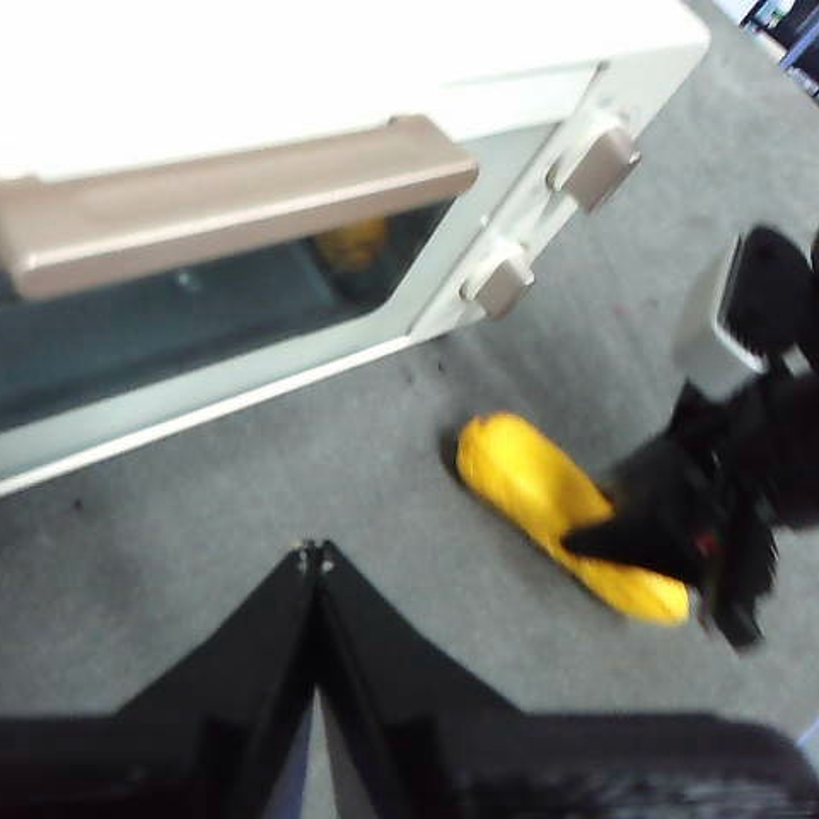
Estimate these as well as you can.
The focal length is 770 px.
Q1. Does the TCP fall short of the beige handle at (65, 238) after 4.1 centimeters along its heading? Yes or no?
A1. yes

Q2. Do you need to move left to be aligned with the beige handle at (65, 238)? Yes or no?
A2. yes

